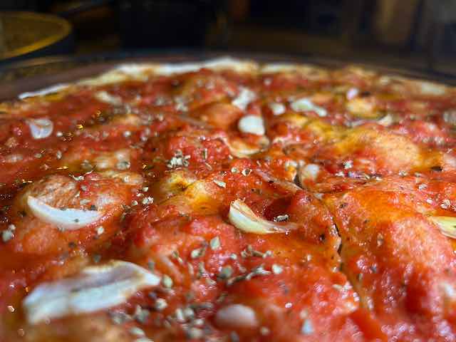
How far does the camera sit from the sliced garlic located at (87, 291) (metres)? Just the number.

0.125

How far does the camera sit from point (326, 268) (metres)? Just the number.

0.132

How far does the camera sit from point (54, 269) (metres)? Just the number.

0.130

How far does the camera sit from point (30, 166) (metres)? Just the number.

0.158

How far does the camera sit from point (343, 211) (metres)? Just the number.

0.143

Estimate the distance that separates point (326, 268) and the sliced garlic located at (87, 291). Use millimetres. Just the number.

46

